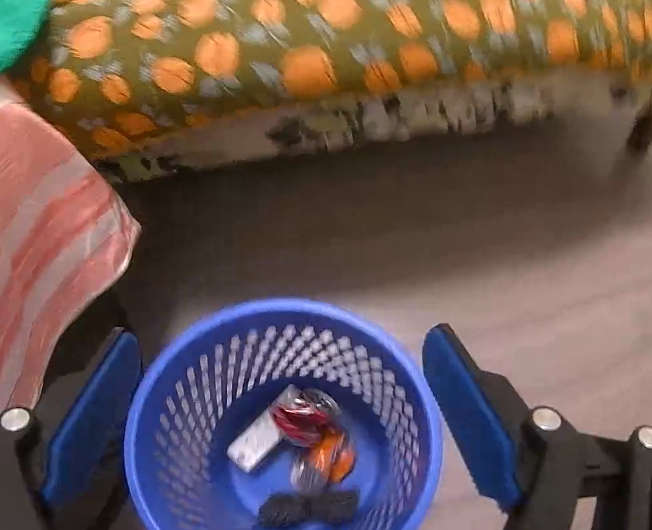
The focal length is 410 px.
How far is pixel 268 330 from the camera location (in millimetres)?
381

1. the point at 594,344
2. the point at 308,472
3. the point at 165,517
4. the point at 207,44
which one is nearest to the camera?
the point at 165,517

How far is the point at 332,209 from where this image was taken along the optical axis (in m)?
0.71

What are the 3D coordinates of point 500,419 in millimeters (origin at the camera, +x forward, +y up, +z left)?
(78, -33, -38)

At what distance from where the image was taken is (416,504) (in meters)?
0.27

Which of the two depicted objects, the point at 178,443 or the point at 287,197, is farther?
the point at 287,197

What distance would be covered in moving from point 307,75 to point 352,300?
0.36m

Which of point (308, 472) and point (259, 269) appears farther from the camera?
point (259, 269)

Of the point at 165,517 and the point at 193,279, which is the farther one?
the point at 193,279

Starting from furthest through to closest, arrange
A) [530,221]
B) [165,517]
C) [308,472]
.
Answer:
[530,221], [308,472], [165,517]

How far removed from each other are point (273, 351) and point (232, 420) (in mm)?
136

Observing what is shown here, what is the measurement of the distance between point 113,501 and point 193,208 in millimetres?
529

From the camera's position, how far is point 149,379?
0.32m

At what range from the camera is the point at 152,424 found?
1.059 feet

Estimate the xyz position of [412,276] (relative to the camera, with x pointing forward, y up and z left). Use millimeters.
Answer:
(643, -20, -137)

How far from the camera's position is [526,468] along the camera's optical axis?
0.07 metres

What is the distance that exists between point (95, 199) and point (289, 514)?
0.44m

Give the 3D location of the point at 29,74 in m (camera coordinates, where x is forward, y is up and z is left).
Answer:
(0.330, 0.208, 0.326)

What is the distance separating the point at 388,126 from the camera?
56.1 centimetres

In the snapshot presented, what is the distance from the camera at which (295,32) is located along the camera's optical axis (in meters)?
0.34

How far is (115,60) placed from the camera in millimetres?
339

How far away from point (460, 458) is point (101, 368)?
0.54m

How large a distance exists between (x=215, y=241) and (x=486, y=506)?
607mm
